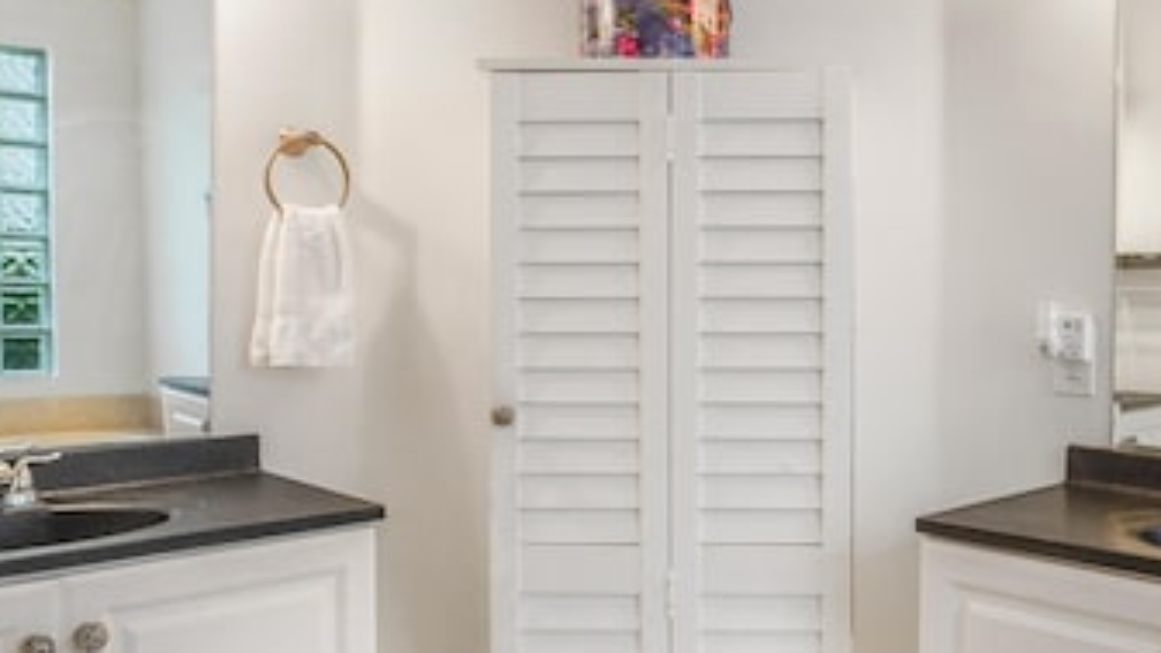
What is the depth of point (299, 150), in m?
2.178
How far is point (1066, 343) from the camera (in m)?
2.125
